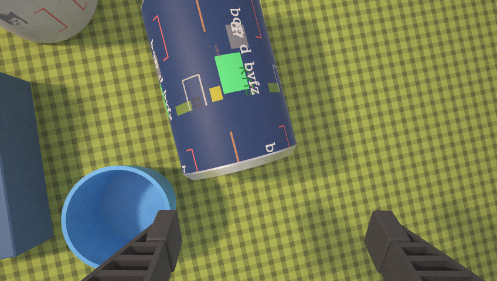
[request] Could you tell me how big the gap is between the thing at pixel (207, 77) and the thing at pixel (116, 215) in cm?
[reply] 1.5cm
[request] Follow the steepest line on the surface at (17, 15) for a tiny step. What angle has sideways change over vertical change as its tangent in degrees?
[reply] 0 degrees
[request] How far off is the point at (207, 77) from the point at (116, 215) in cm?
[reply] 13.1cm
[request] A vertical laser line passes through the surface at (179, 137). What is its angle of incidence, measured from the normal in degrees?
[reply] 59 degrees
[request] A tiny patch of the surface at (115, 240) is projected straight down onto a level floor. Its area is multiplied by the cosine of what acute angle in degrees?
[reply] 83 degrees
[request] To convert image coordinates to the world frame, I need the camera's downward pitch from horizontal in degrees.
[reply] 84 degrees
